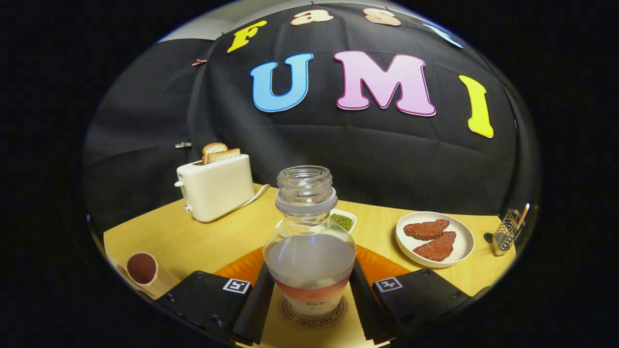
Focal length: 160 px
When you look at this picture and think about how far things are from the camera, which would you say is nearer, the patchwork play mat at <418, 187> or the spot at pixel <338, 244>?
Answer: Can't see any patchwork play mat.
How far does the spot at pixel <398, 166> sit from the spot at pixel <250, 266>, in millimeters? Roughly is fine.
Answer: 505
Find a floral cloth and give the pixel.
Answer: Not found.
